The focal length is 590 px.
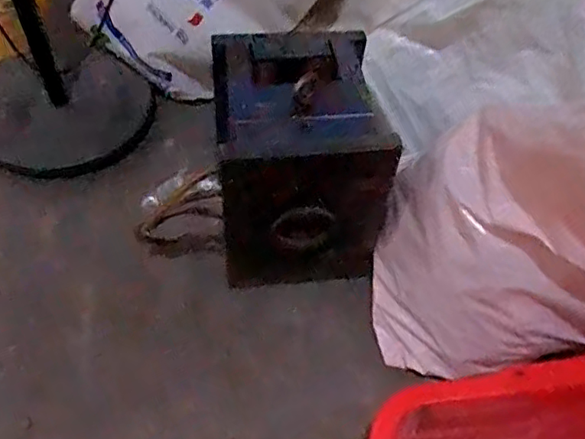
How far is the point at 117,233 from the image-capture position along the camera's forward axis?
1049mm

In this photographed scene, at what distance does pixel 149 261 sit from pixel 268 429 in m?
0.348

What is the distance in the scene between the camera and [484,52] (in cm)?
103.9

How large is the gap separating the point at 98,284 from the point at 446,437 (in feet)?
2.088

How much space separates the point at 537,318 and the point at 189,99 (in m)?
0.743

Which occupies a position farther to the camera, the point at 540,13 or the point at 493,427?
the point at 540,13

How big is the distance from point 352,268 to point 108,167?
51.1 centimetres

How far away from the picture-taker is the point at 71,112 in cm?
121.6

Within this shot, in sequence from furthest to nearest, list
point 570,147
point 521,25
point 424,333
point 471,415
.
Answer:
point 521,25 > point 424,333 > point 471,415 > point 570,147

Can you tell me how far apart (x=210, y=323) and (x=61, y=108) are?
0.562m

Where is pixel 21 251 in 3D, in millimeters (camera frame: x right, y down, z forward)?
(-471, 55, 1029)

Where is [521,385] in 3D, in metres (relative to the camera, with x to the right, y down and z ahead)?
(0.249, 0.181, 0.642)

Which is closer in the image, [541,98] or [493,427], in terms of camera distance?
[493,427]

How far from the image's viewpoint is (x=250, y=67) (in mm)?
903

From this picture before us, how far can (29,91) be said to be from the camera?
1.194m

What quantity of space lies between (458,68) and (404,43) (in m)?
0.108

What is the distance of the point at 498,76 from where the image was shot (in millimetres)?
1058

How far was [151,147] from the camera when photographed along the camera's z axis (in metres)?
1.156

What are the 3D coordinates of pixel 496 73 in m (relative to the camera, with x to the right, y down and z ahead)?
(0.365, -0.261, 1.057)

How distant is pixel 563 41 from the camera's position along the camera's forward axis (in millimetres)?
998

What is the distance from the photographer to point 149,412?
980mm

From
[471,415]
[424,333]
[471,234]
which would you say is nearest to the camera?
[471,415]

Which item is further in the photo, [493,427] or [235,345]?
[235,345]
